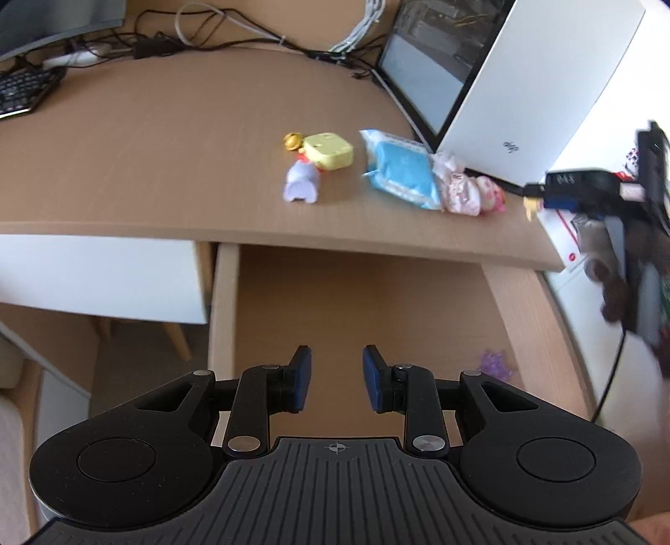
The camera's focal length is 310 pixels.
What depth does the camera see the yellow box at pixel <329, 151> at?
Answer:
Approx. 10.7 inches.
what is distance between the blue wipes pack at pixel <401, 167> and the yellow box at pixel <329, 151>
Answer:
Approx. 2.6 inches.
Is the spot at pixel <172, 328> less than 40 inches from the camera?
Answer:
Yes.
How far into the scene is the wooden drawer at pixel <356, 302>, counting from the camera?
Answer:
Approx. 14.4 inches.
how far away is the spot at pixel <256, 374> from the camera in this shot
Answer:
Approx. 3.7 inches.
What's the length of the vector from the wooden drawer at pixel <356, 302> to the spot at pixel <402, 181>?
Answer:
Approx. 6.1 inches.
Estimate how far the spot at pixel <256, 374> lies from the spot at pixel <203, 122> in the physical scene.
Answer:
Approx. 12.8 inches.
